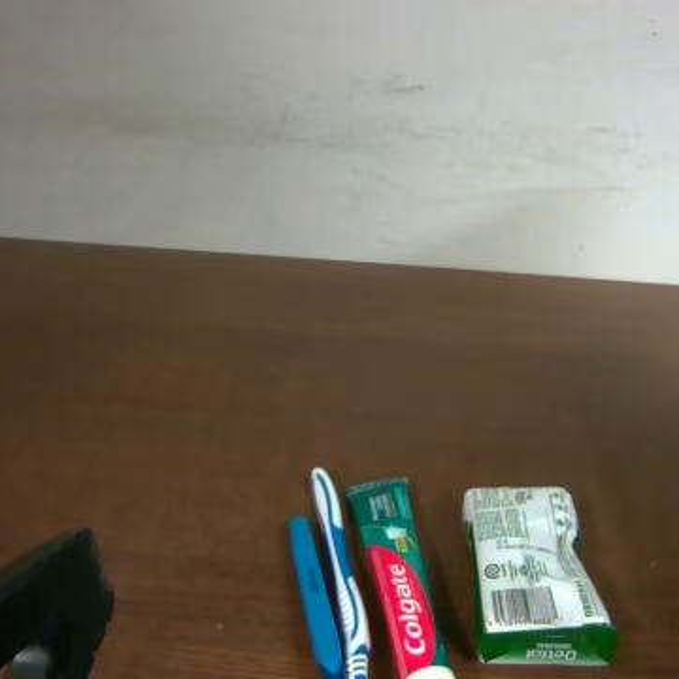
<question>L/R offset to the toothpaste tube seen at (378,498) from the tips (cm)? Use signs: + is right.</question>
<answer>-1.6</answer>
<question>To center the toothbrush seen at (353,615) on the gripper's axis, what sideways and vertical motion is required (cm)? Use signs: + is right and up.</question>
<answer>-2.3, -15.0</answer>
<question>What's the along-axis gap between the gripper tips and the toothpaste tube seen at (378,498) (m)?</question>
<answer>0.187</answer>
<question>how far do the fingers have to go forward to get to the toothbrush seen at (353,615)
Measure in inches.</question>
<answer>4.5</answer>
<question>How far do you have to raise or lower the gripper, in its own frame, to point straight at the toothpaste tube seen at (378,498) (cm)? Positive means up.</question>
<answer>-14.8</answer>
